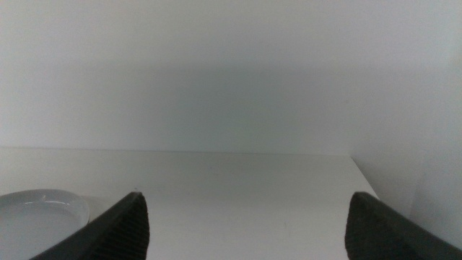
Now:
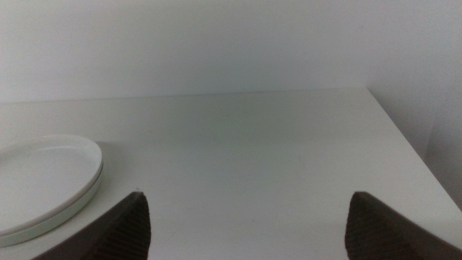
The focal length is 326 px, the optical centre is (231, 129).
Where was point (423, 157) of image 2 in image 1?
hidden
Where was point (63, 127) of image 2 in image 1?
[49, 177]
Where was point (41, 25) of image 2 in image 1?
[42, 76]
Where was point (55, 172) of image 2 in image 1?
[36, 226]
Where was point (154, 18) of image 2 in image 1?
[152, 78]
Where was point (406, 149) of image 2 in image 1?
hidden
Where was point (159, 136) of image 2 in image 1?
[146, 193]
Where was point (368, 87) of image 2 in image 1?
[351, 157]
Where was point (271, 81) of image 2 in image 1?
[260, 144]
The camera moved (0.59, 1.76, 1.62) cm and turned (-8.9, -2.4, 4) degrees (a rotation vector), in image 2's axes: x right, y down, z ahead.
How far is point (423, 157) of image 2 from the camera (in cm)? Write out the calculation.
Match in image 1: hidden, so can't triangulate
Estimated depth ≈ 71.2 cm
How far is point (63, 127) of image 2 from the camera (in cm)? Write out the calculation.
Match in image 1: (49, 177)
Lens distortion: small
Corrected for the turn = (49, 177) rotated by (8.9, 2.4, -4) degrees = (71, 137)
Disparity in y = 137 − 127 = 10 px
Pixels from centre = 137 − 129 = 8 px
Depth = (focal length × move down − pixels from centre × move ahead) ÷ disparity = (326 × 1.76 − 8 × 1.62) ÷ 10 = (573.76 − 12.96) ÷ 10 = 560.8 ÷ 10 = 56.1 cm
